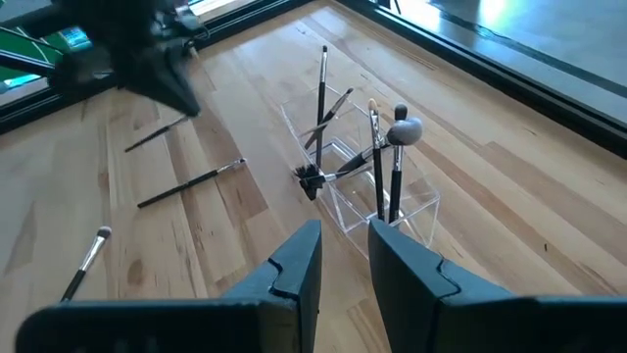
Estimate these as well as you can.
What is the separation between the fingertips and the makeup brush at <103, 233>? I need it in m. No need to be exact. 0.37m.
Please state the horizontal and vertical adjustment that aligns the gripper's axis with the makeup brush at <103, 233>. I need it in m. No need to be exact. Left by 0.27m, down by 0.14m.
